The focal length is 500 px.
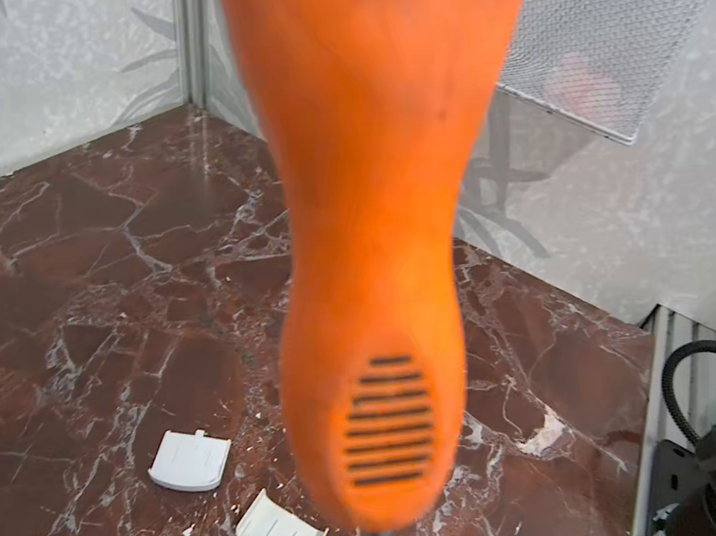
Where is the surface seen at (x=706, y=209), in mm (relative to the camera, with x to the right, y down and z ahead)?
(387, -60, 543)

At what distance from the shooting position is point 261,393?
16.76 inches

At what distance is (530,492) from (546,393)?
110 mm

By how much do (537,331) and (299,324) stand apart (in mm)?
522

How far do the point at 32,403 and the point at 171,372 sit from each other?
99mm

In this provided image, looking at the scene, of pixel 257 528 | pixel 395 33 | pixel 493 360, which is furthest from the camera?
pixel 493 360

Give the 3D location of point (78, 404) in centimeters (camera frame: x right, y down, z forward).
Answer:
(-21.4, 10.0, 39.1)

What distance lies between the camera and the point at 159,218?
57.4 cm

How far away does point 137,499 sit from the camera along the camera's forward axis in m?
0.34

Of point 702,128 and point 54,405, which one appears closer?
point 54,405

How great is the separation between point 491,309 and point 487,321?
21 mm

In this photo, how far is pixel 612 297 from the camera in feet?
2.09

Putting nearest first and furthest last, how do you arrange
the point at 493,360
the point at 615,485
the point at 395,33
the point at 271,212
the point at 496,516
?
the point at 395,33, the point at 496,516, the point at 615,485, the point at 493,360, the point at 271,212

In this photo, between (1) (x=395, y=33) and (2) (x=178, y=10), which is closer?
(1) (x=395, y=33)

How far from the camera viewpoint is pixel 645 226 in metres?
0.58

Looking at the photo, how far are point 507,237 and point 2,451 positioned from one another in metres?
0.58

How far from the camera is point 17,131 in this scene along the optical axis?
2.051 feet

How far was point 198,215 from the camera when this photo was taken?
1.938ft

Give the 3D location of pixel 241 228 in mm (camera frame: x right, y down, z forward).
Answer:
(-130, -39, 586)

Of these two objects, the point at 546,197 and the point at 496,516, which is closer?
the point at 496,516

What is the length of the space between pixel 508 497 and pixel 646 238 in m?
0.36

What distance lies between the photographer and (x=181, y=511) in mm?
343

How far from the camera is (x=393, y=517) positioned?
0.220 ft
